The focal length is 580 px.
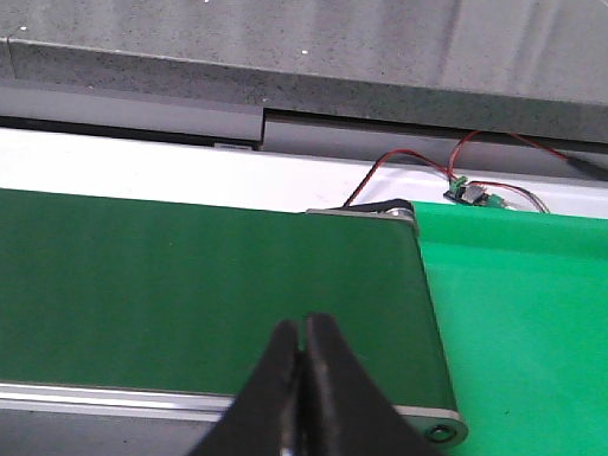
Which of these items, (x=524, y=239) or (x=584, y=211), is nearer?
(x=524, y=239)

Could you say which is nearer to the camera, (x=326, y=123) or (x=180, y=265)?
(x=180, y=265)

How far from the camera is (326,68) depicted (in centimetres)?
53.8

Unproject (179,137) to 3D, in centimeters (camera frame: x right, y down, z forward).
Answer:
(-12.7, -9.2, 59.2)

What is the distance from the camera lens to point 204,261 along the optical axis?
35.7cm

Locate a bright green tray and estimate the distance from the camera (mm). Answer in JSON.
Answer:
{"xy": [562, 338], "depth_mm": 426}

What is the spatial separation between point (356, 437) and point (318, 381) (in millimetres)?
16

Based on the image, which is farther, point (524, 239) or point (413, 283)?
point (524, 239)

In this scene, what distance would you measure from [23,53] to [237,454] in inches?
21.24

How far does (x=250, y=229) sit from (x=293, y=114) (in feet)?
0.769

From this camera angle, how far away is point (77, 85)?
537mm

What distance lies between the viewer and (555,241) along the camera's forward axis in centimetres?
49.3

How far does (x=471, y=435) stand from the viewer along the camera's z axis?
14.05 inches

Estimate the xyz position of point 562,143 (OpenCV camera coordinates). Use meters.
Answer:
(0.257, -0.084, 0.585)

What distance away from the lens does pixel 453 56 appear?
1.942 feet

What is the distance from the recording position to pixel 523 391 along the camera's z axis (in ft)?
1.263

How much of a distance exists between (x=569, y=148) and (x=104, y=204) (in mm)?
450

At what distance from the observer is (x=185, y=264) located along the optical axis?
13.90 inches
